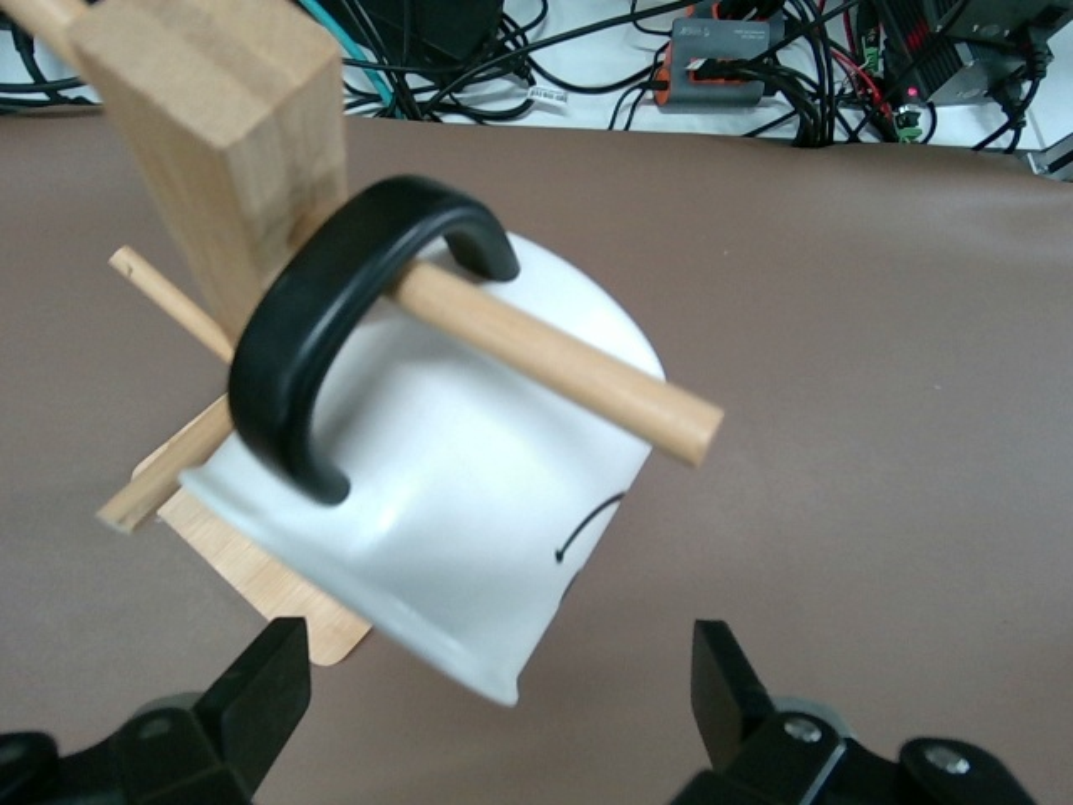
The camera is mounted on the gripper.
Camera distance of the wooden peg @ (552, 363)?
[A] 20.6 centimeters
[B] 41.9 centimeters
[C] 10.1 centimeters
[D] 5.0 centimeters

[C]

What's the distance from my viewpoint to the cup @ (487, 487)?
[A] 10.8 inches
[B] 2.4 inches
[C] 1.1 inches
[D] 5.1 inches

[D]

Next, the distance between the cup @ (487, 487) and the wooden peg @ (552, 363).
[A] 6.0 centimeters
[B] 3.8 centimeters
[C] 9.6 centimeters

[B]

